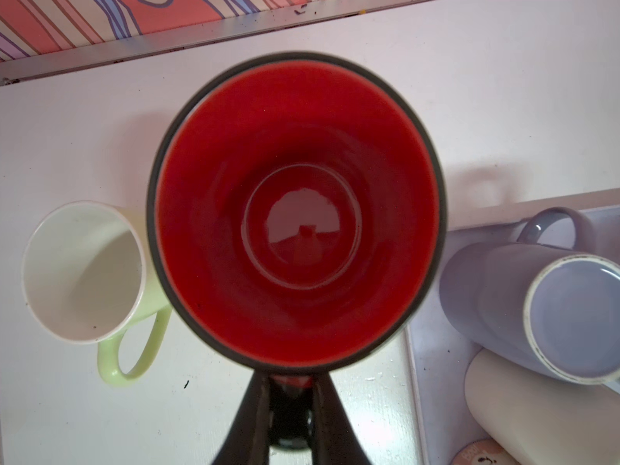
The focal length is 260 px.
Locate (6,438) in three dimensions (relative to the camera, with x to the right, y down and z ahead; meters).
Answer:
(-0.306, 0.194, 0.240)

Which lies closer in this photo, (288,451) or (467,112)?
(288,451)

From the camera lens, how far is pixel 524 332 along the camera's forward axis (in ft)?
0.568

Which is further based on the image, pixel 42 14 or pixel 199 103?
pixel 42 14

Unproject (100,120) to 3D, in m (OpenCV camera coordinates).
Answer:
(-0.225, -0.112, 0.258)

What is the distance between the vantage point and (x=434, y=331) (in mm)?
257

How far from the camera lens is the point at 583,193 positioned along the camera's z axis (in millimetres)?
270

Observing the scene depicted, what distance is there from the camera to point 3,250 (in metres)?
0.248

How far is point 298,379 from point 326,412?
0.058 feet

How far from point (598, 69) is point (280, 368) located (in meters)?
0.400

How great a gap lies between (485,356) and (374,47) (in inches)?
11.67

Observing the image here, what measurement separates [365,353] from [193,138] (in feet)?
0.266

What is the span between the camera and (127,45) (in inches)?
10.80

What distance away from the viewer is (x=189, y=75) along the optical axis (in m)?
0.264

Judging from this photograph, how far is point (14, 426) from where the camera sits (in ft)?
0.790

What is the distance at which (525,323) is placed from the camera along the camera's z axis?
0.564 ft

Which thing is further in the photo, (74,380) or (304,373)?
(74,380)

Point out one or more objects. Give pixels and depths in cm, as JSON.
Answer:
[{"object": "green mug", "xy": [83, 273], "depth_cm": 18.5}, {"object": "table", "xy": [518, 101], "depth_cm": 27.3}]
